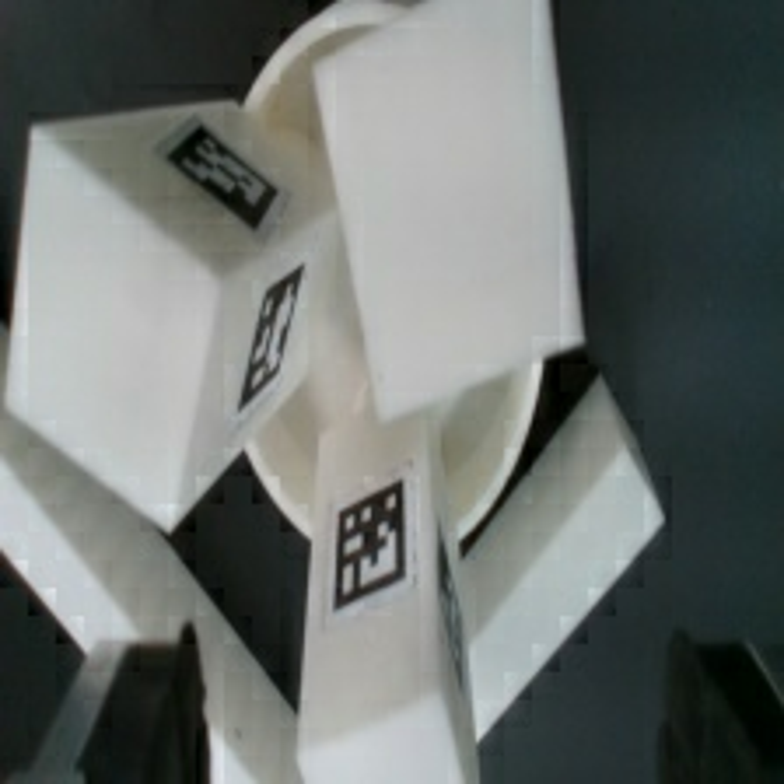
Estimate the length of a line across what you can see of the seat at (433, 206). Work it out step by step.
Physical size ~ 3.4 cm
Edges: (343, 222), (563, 183)
Size in the image = sqrt((563 - 343)**2 + (222 - 183)**2) = 223 px
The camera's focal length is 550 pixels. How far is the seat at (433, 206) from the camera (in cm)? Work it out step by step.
Depth = focal length * physical size / size in the image = 550 * 3.4 / 223 = 8.4 cm
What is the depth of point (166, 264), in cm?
10.1
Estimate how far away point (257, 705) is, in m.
0.231
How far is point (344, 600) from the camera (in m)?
0.143
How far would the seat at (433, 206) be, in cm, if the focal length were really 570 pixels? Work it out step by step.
Depth = focal length * physical size / size in the image = 570 * 3.4 / 223 = 8.7 cm
